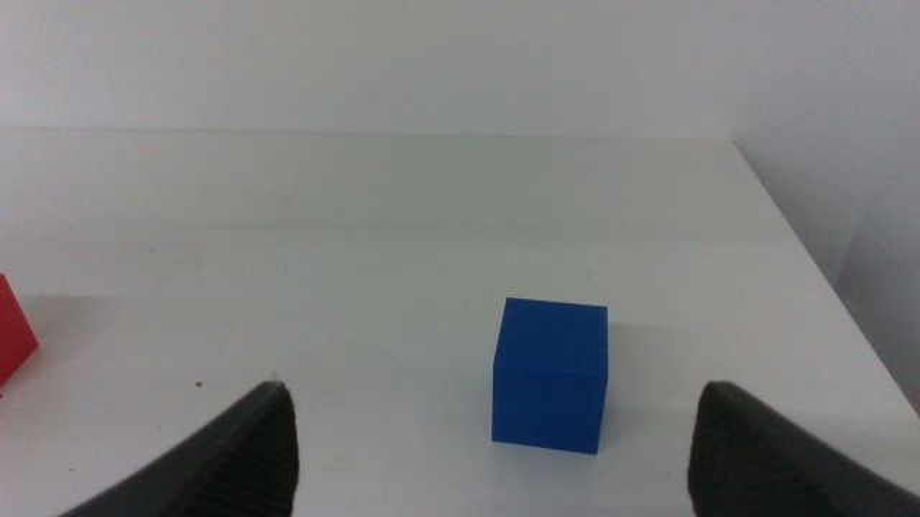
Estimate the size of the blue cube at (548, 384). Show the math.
Actual span ≈ 6.8 cm
Endpoints: (543, 445), (557, 301)
Apparent span = √((557 − 543)² + (445 − 301)²) = 145 px
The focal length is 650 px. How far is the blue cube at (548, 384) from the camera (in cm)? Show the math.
Distance from the camera = focal length × actual span / apparent span = 650 × 6.8 / 145 = 30.5 cm
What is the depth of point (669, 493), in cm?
29.4
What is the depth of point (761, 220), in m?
0.500
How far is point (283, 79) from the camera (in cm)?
61.9
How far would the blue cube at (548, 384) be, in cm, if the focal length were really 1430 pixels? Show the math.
Distance from the camera = focal length × actual span / apparent span = 1430 × 6.8 / 145 = 67.1 cm
